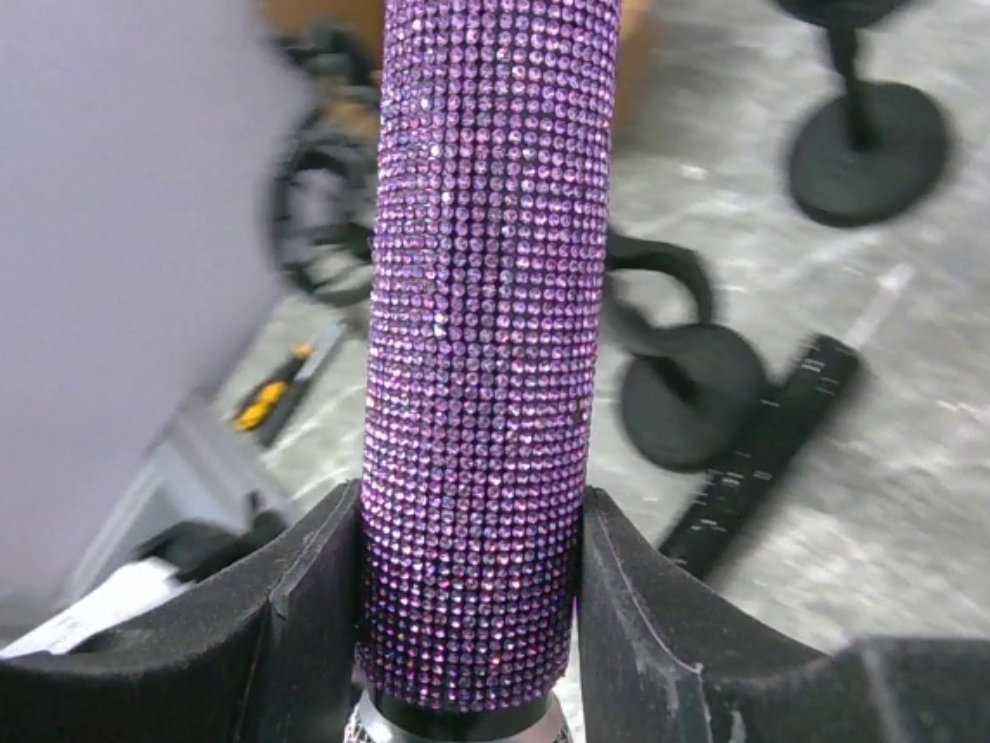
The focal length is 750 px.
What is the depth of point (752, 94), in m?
0.589
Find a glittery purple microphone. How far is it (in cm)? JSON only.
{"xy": [488, 323], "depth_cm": 11.5}
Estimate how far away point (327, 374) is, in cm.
72.4
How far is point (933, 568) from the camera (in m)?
0.436
